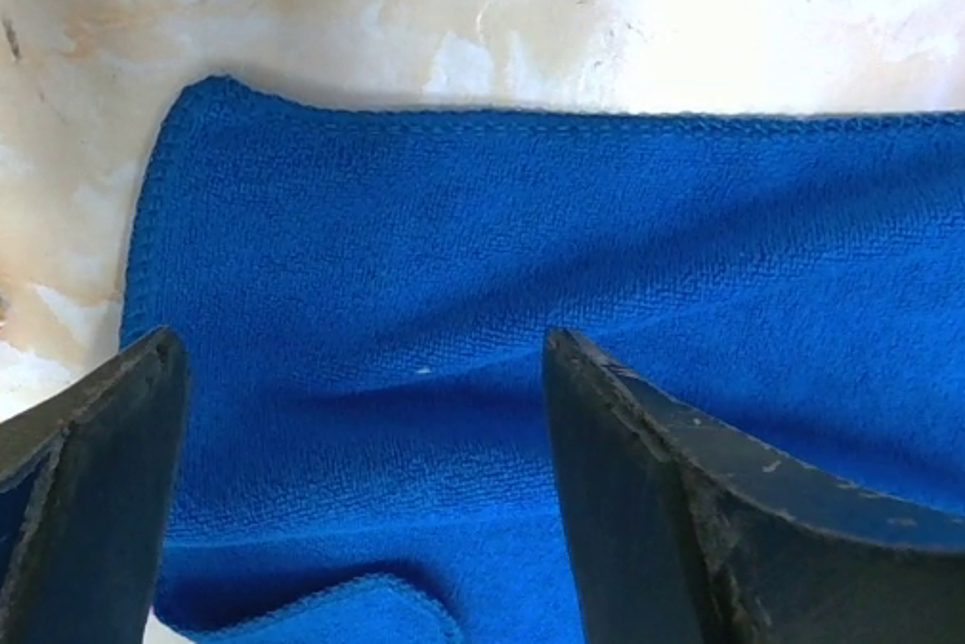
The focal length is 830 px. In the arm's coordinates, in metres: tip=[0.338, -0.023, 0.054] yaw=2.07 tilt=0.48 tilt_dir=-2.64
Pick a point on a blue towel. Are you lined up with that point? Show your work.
Blue towel: pixel (870, 281)
Spot straight below the gripper: (363, 263)
Gap right in the image ≈ 0.119 m
Gap up in the image ≈ -0.006 m
Image right, in the arm's axes = (cos(yaw), sin(yaw)) = (cos(2.07), sin(2.07)) = (-0.479, 0.878)
Image up, in the arm's axes = (-sin(yaw), cos(yaw)) = (-0.878, -0.479)
Move = gap right × image right + gap up × image up = 0.119 × (-0.479, 0.878) + (-0.006) × (-0.878, -0.479) = (-0.052, 0.107) m
Target = tip + move = (0.338, -0.023) + (-0.052, 0.107) = (0.286, 0.084) m
Distance to move = √((-0.052)² + 0.107²) = 0.119 m
Lined up (within 0.02 m)? 0.119 ≥ 0.02, so no
